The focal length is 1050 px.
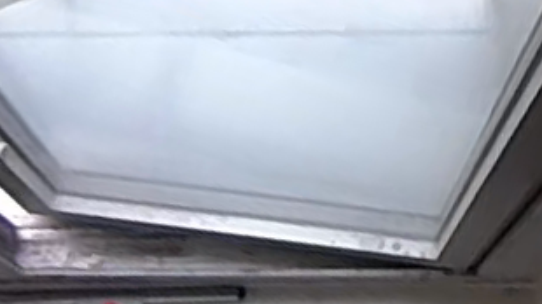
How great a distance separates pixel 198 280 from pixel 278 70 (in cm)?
34.3

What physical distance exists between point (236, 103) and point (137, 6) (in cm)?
23.2

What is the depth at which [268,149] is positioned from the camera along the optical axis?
61.34 inches

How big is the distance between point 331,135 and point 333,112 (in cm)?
3.4

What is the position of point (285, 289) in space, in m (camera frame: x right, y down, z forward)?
(0.021, 0.192, 1.468)

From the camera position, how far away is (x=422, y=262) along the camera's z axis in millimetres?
1363

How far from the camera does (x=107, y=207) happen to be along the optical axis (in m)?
1.381

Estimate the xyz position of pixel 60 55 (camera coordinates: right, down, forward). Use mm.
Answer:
(-300, -139, 1503)

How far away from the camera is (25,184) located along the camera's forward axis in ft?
4.243

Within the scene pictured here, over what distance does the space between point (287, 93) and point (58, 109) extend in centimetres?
33.3

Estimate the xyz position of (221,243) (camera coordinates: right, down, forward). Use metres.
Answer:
(-0.066, 0.121, 1.393)

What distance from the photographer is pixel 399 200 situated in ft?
4.966

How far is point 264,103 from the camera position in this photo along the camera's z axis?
5.120 feet

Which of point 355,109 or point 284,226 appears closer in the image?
point 284,226

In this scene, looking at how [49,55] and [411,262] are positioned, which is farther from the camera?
[49,55]

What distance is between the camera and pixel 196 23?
64.33 inches

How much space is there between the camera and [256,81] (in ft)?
5.119

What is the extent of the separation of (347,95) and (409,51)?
0.112m

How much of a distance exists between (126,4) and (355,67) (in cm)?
37.6

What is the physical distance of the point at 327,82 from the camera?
154.8 centimetres

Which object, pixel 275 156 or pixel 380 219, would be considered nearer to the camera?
pixel 380 219
